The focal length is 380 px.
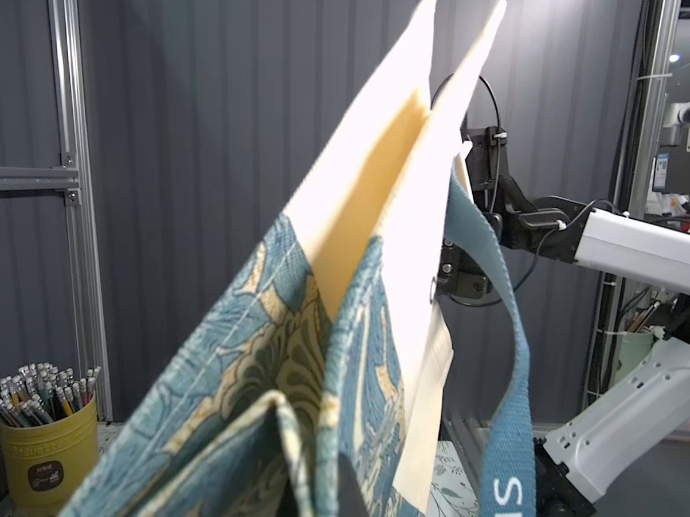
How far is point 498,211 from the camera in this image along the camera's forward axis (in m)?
0.414

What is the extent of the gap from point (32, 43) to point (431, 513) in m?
0.931

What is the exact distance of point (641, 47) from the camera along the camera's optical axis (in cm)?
68.3

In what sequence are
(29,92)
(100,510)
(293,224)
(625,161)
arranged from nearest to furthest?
(100,510) < (293,224) < (29,92) < (625,161)

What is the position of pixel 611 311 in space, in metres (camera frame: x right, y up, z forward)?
(0.498, -0.092, 0.762)

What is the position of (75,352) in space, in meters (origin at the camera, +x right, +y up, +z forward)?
(-0.530, -0.173, 0.723)

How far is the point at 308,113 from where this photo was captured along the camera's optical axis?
0.691 m

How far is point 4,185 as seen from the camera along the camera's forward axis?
0.524 m

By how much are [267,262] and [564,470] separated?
52.3cm

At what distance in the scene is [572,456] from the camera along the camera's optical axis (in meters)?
0.471

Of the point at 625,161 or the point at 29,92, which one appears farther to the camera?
the point at 625,161

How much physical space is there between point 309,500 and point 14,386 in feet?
2.040

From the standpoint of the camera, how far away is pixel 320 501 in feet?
0.210

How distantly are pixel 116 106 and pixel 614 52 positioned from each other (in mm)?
881

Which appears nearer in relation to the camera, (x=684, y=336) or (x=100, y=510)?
(x=100, y=510)

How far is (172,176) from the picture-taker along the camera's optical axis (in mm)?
705

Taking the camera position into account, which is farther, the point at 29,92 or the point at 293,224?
the point at 29,92

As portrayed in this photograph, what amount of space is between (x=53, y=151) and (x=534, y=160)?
0.856m

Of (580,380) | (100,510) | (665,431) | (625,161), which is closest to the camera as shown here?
(100,510)

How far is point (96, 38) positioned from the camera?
2.154 feet

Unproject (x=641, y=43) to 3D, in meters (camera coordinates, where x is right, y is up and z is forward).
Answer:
(0.497, 0.340, 0.682)

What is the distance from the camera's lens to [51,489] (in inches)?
19.00

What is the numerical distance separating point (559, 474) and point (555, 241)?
26.3 cm
